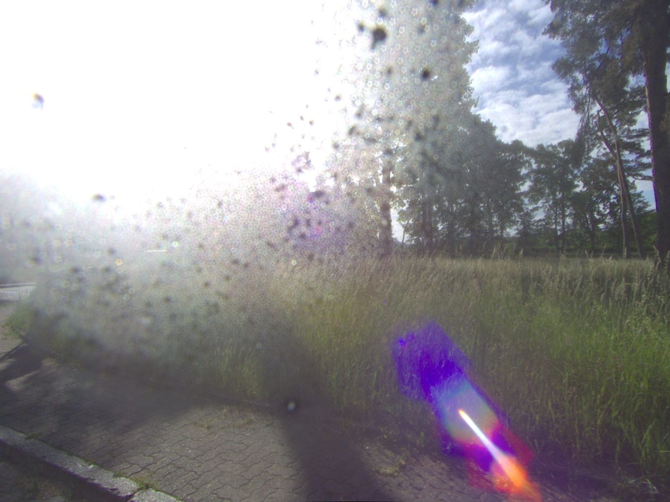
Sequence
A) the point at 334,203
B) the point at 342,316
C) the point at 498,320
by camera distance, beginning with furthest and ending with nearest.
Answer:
the point at 334,203
the point at 342,316
the point at 498,320

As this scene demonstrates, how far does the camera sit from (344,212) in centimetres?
2007

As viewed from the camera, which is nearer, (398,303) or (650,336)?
(650,336)

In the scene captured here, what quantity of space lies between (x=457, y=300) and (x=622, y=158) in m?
42.0

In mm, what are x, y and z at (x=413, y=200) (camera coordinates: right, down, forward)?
(4025, -2467, 20804)

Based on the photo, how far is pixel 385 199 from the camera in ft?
65.1

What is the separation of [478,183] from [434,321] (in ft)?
147

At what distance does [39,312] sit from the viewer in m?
7.97

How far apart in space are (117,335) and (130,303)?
1090 millimetres

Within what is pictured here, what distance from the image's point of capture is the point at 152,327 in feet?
19.8

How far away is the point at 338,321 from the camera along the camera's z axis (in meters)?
4.94

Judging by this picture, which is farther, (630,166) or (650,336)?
(630,166)

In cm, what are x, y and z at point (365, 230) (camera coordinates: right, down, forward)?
(173, -111, 2290)

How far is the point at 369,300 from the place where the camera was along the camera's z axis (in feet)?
15.2

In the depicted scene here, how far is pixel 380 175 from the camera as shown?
71.3 ft

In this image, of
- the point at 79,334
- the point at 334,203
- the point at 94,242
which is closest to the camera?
the point at 79,334

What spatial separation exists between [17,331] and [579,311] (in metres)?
9.63

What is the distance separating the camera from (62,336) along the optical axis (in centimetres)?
645

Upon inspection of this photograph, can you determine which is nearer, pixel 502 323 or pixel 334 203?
pixel 502 323

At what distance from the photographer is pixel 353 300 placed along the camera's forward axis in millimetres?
5093

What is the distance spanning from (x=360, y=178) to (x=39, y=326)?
18.1 metres

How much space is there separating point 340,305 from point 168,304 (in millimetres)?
2745

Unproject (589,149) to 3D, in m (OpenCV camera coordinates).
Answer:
(4.44, -1.71, 7.02)
